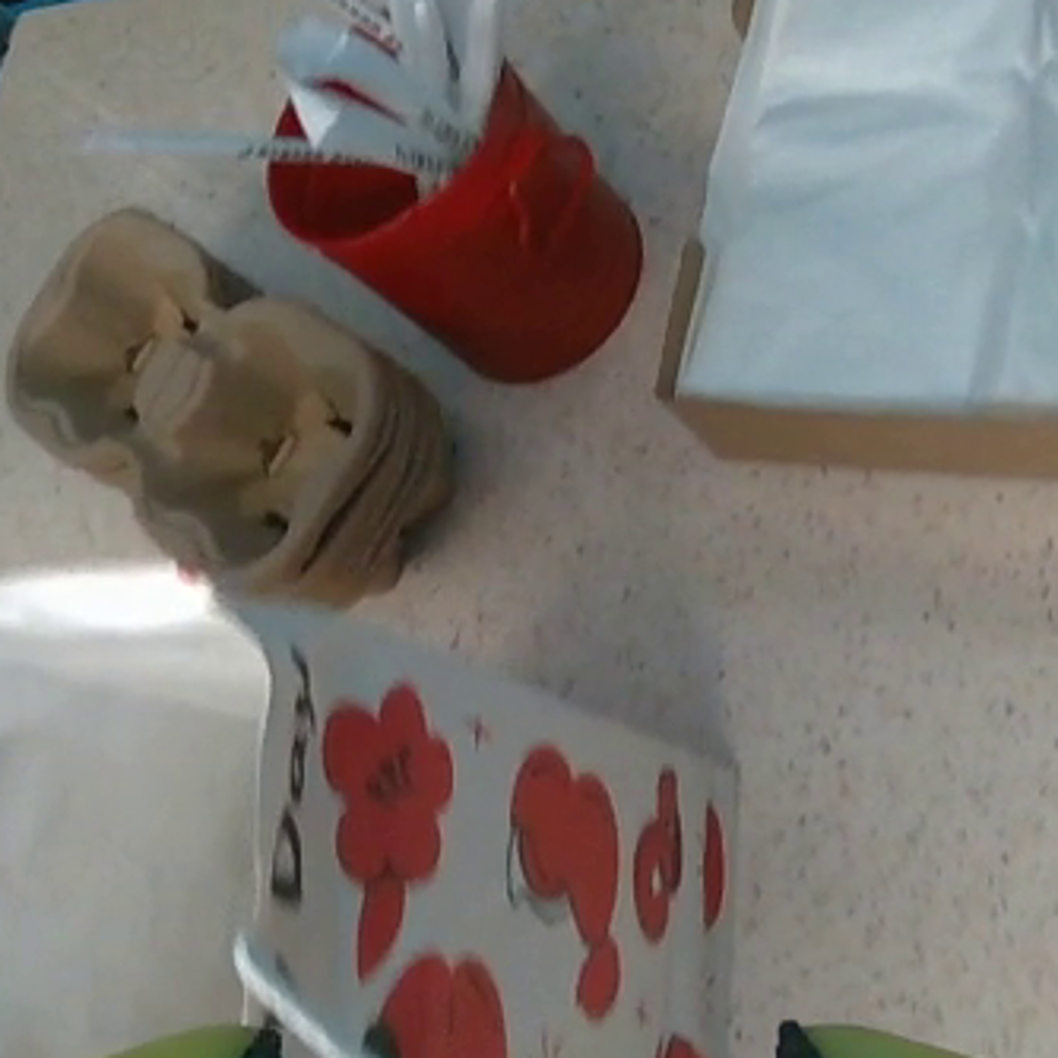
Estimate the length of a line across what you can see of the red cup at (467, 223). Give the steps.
True size ≈ 8.4 cm
Endpoints: (390, 301), (560, 131)
Size in the image = √((560 - 390)² + (301 - 131)²) = 240 px
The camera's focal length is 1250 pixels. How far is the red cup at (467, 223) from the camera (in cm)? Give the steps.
Depth = focal length × true size / size in the image = 1250 × 8.4 / 240 = 43.8 cm
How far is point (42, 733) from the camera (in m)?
0.30
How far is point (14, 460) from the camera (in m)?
0.67
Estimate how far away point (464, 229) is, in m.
0.41
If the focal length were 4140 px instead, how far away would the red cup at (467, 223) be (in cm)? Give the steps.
Depth = focal length × true size / size in the image = 4140 × 8.4 / 240 = 144.9 cm
